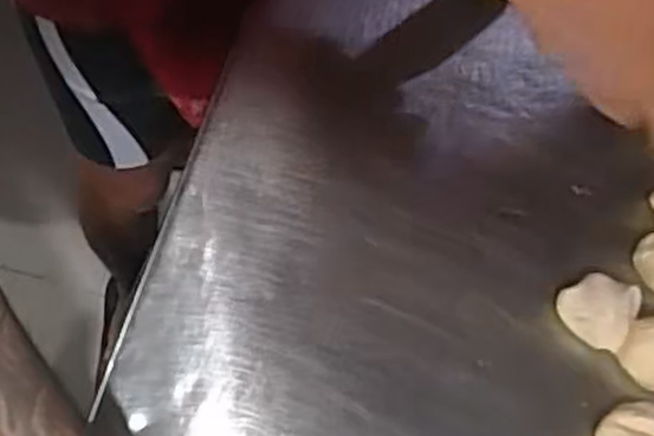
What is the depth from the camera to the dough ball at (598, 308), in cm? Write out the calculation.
Opposite edges: (557, 293), (629, 330)
Physical span across the line of sight ≈ 5.1 cm
Span in the image = √((629 − 557)² + (330 − 293)²) = 81 px
Focal length ≈ 860 px
Distance = focal length × physical span ÷ span in the image = 860 × 5.1 ÷ 81 = 54.1 cm
